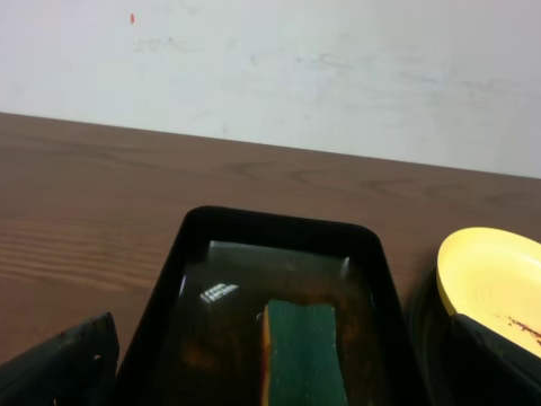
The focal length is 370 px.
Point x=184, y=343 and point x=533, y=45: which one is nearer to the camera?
Should be point x=184, y=343.

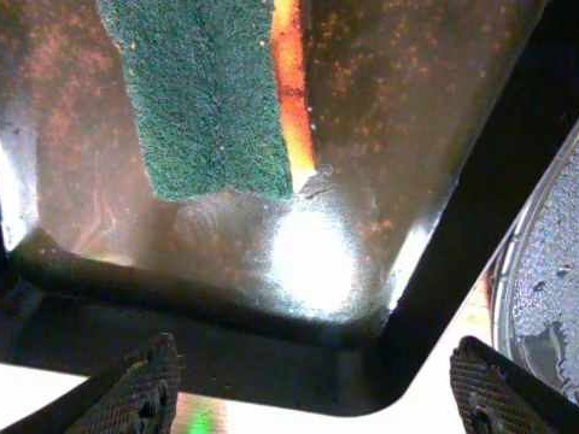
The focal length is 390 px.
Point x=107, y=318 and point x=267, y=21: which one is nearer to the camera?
Should be point x=267, y=21.

